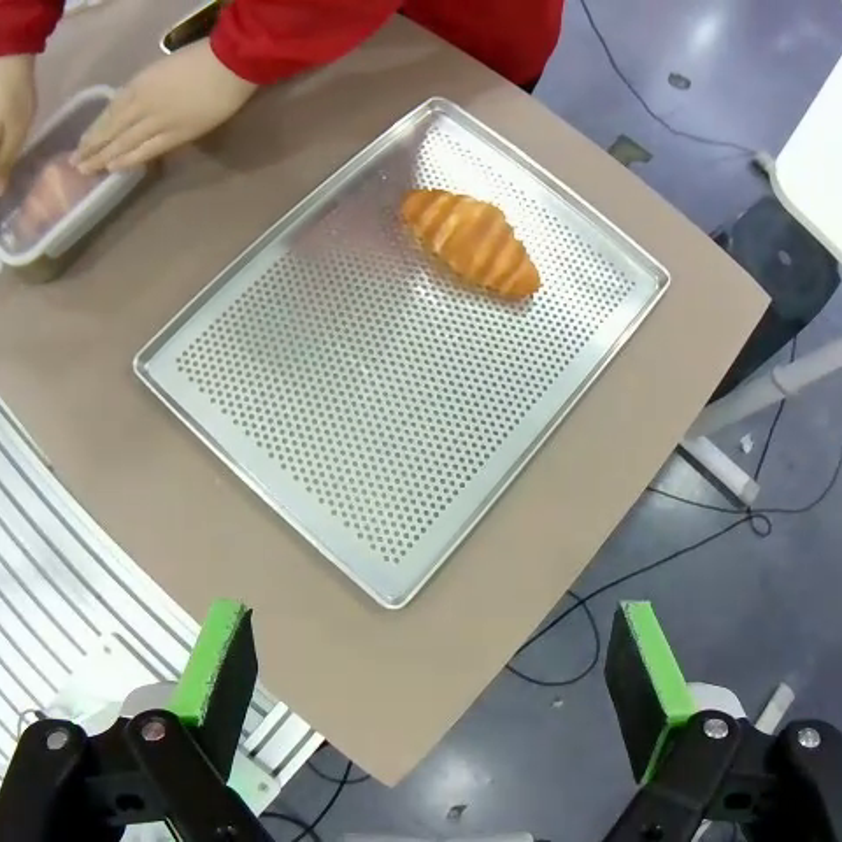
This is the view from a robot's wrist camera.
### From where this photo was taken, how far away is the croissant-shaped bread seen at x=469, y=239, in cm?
52.4cm from the camera.

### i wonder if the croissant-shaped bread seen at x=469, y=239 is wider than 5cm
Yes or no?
Yes

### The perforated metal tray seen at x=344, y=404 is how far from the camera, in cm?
Around 52.4cm.

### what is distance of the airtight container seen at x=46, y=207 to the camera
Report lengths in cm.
Looks like 50.1cm.

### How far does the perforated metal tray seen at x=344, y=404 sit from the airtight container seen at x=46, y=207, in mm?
It's about 352mm.

